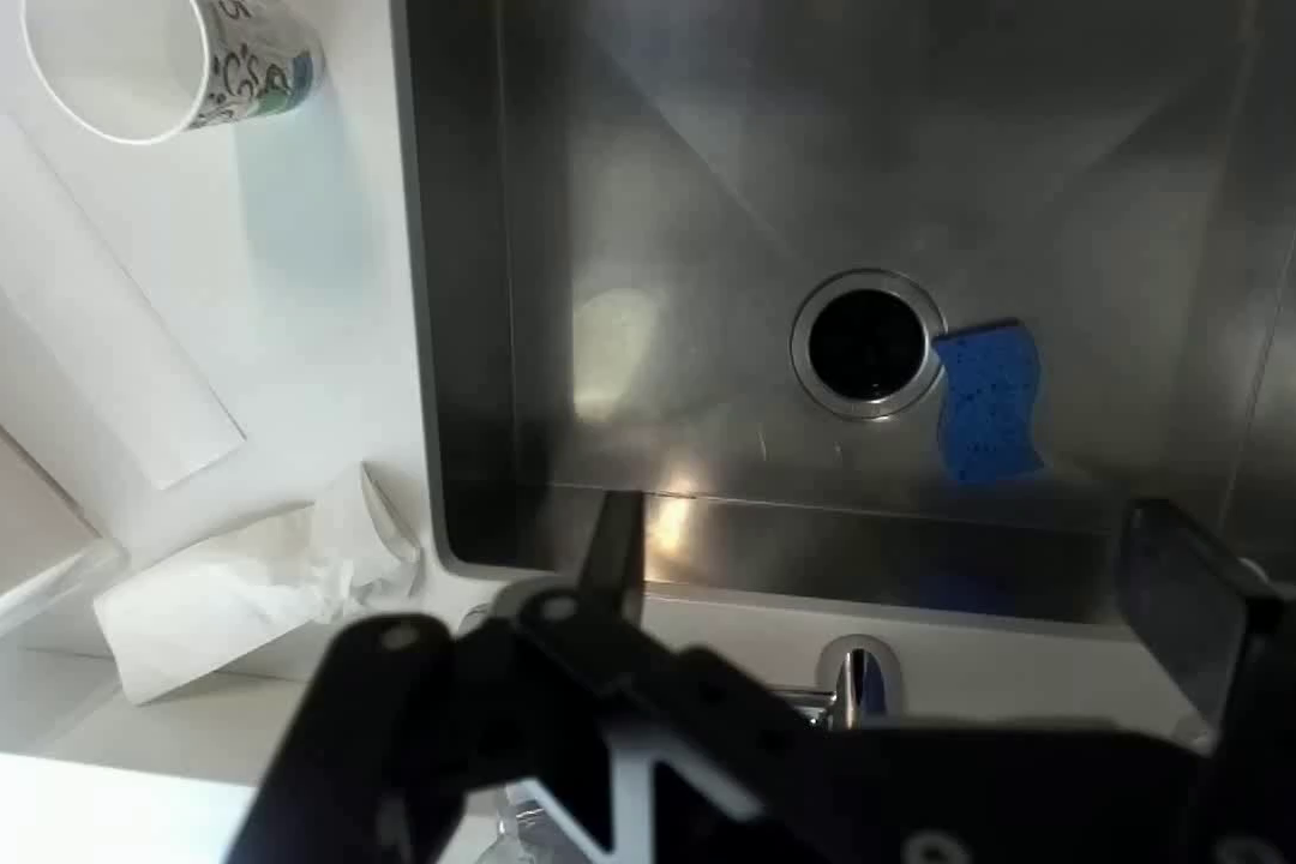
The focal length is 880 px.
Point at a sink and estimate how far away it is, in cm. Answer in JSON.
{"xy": [708, 216], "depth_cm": 65.1}
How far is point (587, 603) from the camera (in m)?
0.116
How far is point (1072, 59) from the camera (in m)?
0.579
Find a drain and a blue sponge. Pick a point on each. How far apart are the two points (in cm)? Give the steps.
Drain: at (868, 343), depth ≈ 66.9 cm
Blue sponge: at (988, 409), depth ≈ 66.8 cm
Gap across the image ≈ 10.4 cm
Depth gap = 66.9 − 66.8 = 0.1 cm
Distance = √(gap across the image² + depth gap²) = √(10.4² + 0.1²) = 10.4 cm
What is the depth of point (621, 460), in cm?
72.7
